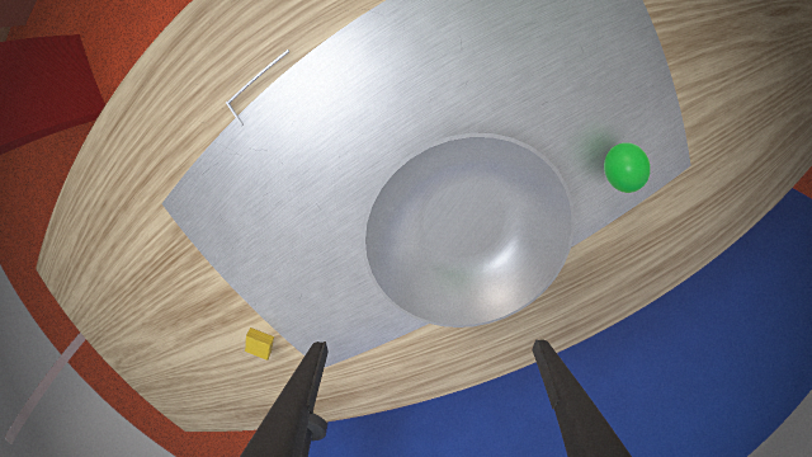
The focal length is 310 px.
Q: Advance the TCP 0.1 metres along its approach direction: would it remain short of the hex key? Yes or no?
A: Yes
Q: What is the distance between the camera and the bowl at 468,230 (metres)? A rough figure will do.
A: 0.28 metres
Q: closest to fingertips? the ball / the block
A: The ball
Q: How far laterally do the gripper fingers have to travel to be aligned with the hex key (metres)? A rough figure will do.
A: Left 0.15 metres
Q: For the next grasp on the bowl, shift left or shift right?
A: Right
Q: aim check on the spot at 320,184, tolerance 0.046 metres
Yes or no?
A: No
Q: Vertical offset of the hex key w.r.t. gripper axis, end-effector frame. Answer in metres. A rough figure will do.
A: Up 0.12 metres
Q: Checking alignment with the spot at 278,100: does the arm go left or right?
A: Left
